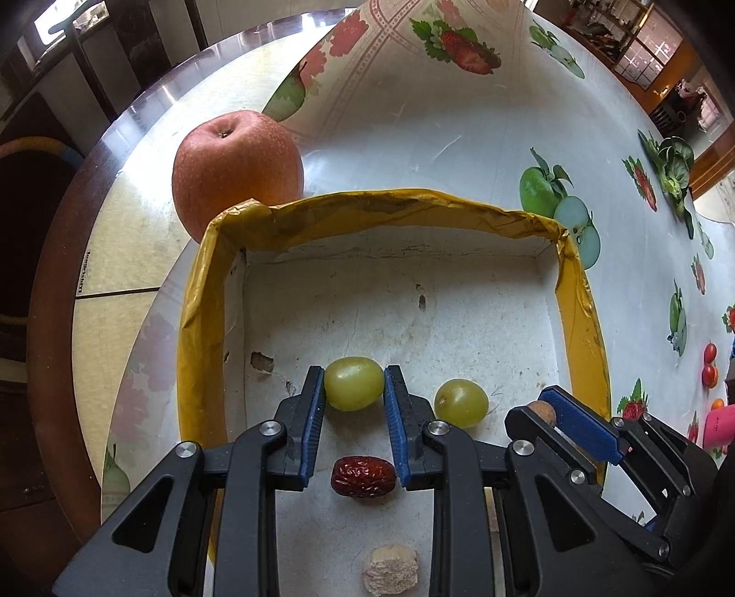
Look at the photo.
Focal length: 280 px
A string stretched from the point at (474, 303) to the point at (213, 278) would measure 0.13 meters.
Going straight from the point at (270, 69) to the point at (454, 268) covers 0.32 meters.
The point at (213, 278) has a depth from the camera of 0.10 meters.
